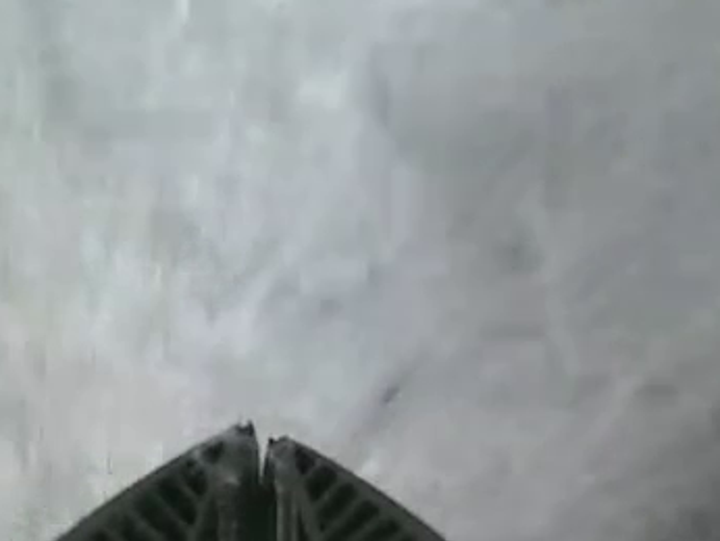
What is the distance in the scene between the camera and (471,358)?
0.639 feet

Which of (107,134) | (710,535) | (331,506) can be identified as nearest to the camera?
(331,506)

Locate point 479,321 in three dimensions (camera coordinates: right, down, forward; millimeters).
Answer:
(25, 11, 194)

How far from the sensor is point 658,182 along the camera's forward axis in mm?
193

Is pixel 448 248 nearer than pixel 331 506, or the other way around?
pixel 331 506

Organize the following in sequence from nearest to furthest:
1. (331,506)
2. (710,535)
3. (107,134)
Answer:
(331,506) < (107,134) < (710,535)

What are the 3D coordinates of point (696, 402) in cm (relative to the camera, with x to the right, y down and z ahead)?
(7.1, 2.8, 20.1)

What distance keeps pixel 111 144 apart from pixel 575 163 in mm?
92

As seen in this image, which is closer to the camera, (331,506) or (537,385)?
(331,506)

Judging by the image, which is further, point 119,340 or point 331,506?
point 119,340

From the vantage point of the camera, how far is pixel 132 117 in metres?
0.182

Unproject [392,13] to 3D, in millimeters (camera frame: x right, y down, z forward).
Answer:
(6, -49, 183)

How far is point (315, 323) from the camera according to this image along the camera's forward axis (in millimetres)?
192

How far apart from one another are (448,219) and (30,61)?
0.086 metres

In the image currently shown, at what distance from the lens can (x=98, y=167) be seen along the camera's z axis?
0.183 metres

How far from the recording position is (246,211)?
187mm

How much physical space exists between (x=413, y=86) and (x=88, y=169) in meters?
0.065

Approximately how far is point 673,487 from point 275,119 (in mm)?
115

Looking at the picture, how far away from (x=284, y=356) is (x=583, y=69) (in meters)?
0.083

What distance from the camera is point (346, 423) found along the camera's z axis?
0.195 m

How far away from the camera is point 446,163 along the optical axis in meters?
0.188

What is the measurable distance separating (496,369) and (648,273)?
37mm

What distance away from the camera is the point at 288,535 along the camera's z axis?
0.358 ft
